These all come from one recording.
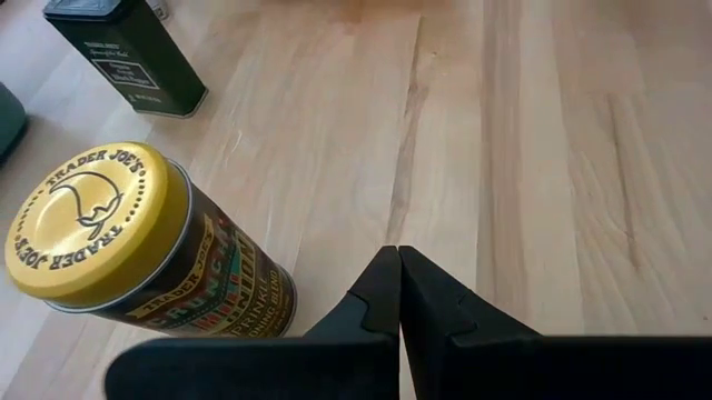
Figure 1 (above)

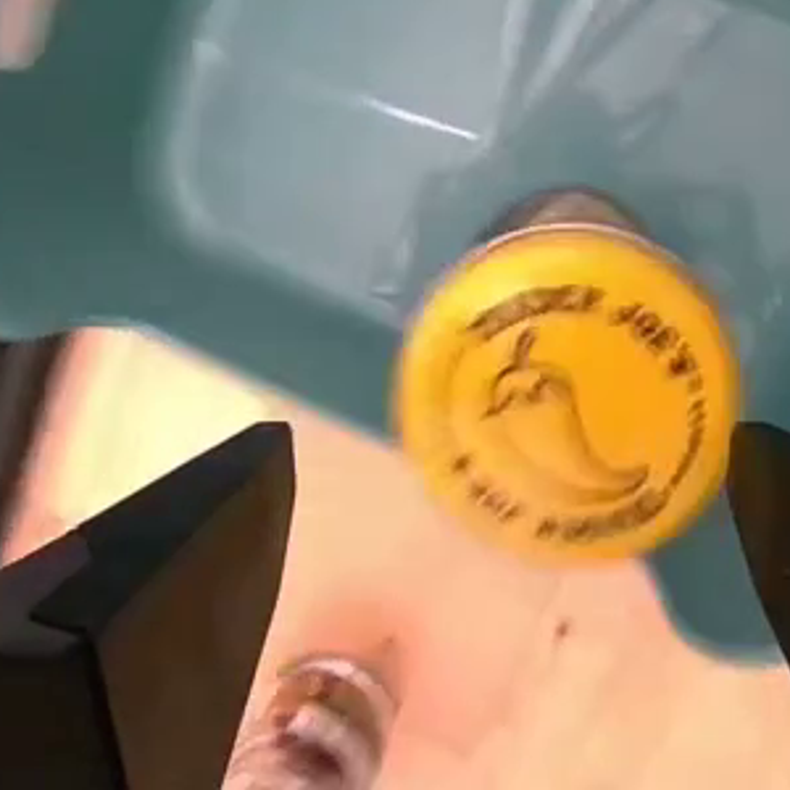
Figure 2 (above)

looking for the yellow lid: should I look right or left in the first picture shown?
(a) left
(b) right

a

